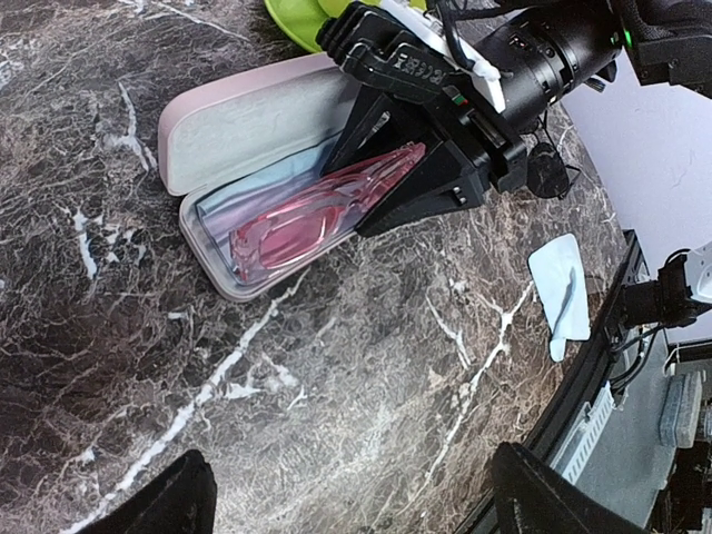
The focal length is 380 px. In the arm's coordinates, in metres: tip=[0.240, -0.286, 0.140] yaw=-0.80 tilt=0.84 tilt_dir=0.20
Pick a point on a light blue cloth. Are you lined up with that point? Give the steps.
Light blue cloth: at (554, 264)
Where the gripper would land, going straight down: (237, 417)
Error right in the picture: about 0.342 m
Error up in the picture: about 0.132 m
Picture right, in the arm's axes = (cos(yaw), sin(yaw)) = (cos(-0.80), sin(-0.80)) = (0.697, -0.717)
Picture up, in the arm's axes = (-sin(yaw), cos(yaw)) = (0.717, 0.697)
Move = error right * picture right + error up * picture up = 0.342 * (0.697, -0.717) + 0.132 * (0.717, 0.697) = (0.333, -0.153) m
Target = tip + move = (0.240, -0.286) + (0.333, -0.153) = (0.573, -0.439) m
Distance to move = sqrt(0.333^2 + (-0.153)^2) = 0.366 m
Lined up (within 0.02 m)? 0.366 >= 0.02, so no
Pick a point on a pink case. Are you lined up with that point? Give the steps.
Pink case: at (240, 122)
Where the gripper would land, going straight down: (237, 417)
Error right in the picture: about -0.022 m
Error up in the picture: about 0.143 m
Picture right, in the arm's axes = (cos(yaw), sin(yaw)) = (cos(-0.80), sin(-0.80)) = (0.697, -0.717)
Picture up, in the arm's axes = (-sin(yaw), cos(yaw)) = (0.717, 0.697)
Move = error right * picture right + error up * picture up = -0.022 * (0.697, -0.717) + 0.143 * (0.717, 0.697) = (0.087, 0.115) m
Target = tip + move = (0.240, -0.286) + (0.087, 0.115) = (0.327, -0.171) m
Distance to move = sqrt(0.087^2 + 0.115^2) = 0.144 m
Lined up (within 0.02 m)? 0.144 >= 0.02, so no
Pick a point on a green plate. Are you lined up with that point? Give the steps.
Green plate: at (300, 19)
Where the gripper would land, going straight down: (237, 417)
Error right in the picture: about 0.023 m
Error up in the picture: about 0.307 m
Picture right, in the arm's axes = (cos(yaw), sin(yaw)) = (cos(-0.80), sin(-0.80)) = (0.697, -0.717)
Picture up, in the arm's axes = (-sin(yaw), cos(yaw)) = (0.717, 0.697)
Move = error right * picture right + error up * picture up = 0.023 * (0.697, -0.717) + 0.307 * (0.717, 0.697) = (0.236, 0.197) m
Target = tip + move = (0.240, -0.286) + (0.236, 0.197) = (0.476, -0.089) m
Distance to move = sqrt(0.236^2 + 0.197^2) = 0.307 m
Lined up (within 0.02 m)? 0.307 >= 0.02, so no
